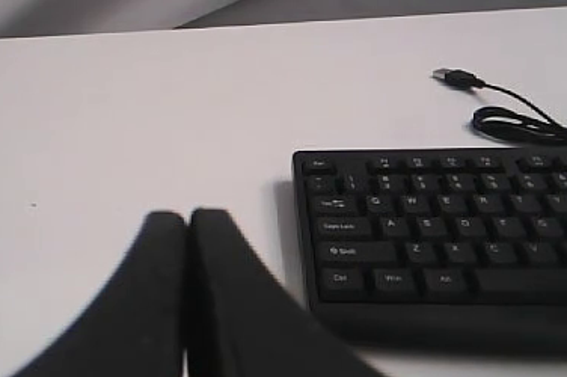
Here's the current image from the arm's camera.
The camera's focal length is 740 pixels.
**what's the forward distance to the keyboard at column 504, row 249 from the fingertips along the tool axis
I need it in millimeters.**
Roughly 207 millimeters.

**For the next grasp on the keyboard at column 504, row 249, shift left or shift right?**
Right.

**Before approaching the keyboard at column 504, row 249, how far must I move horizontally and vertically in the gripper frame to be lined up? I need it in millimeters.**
Right by 152 millimeters and down by 122 millimeters.

